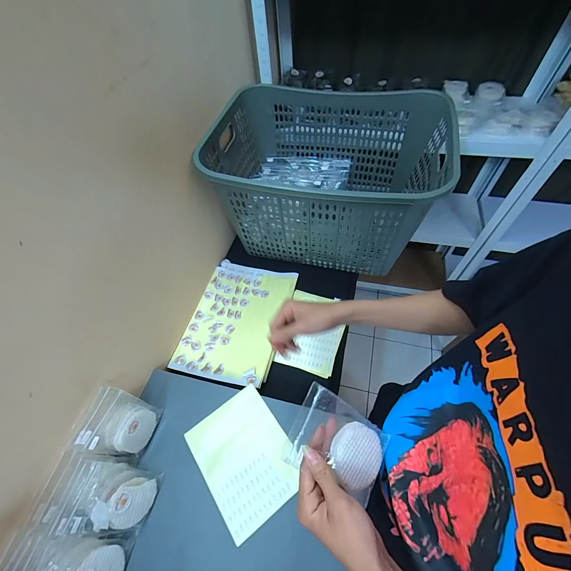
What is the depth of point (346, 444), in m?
0.366
